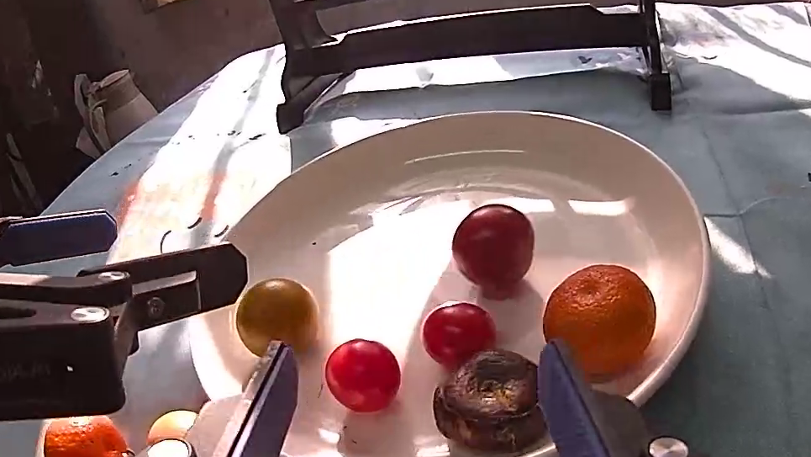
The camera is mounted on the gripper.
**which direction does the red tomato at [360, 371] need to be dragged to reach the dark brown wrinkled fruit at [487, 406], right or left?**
right

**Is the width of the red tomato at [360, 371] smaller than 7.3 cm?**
Yes.

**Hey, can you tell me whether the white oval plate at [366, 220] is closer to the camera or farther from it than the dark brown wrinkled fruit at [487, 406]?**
farther

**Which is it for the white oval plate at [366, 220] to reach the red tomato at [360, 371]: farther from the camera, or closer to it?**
closer

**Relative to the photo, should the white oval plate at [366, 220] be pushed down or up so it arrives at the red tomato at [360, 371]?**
down

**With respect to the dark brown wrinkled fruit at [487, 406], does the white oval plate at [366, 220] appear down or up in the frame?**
up

